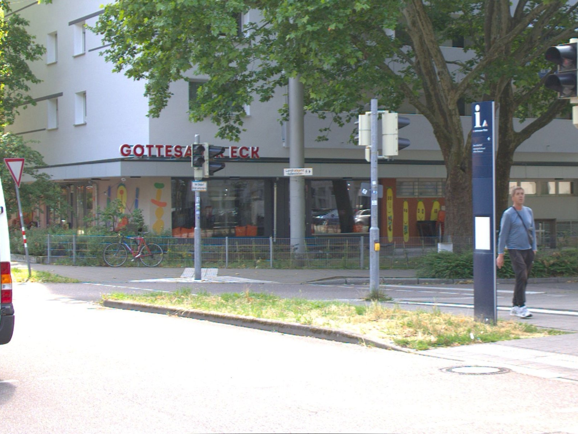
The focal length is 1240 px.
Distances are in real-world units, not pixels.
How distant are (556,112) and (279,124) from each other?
10150mm

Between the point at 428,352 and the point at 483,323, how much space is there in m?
2.14

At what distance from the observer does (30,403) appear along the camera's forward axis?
10.4 metres

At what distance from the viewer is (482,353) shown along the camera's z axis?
13.7m

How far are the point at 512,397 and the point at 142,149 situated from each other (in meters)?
31.8

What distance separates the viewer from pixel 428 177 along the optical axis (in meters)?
49.9

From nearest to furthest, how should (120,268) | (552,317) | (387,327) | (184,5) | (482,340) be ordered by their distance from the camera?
(482,340) → (387,327) → (552,317) → (184,5) → (120,268)

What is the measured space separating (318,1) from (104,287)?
7.65 meters

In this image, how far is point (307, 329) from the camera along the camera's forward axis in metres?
15.8

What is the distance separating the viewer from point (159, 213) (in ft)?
144

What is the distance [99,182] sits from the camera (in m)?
49.5

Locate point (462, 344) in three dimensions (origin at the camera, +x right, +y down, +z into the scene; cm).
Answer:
(197, 144, 1409)

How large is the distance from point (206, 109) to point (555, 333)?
22.3 metres

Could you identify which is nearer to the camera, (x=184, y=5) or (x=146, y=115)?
(x=184, y=5)

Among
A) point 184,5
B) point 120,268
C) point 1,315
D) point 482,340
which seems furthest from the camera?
point 120,268

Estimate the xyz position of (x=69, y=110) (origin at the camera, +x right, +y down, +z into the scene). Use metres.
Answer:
(-9.14, -4.40, 51.60)

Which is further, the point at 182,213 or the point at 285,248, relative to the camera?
the point at 182,213

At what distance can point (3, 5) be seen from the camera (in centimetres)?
4915

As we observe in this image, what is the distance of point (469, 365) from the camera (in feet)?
42.2

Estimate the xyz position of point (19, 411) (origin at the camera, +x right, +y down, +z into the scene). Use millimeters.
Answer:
(-2177, 1561, 10004)

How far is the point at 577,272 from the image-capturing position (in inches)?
1152

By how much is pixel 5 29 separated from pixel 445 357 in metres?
39.2

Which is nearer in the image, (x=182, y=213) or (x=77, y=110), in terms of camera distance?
(x=182, y=213)
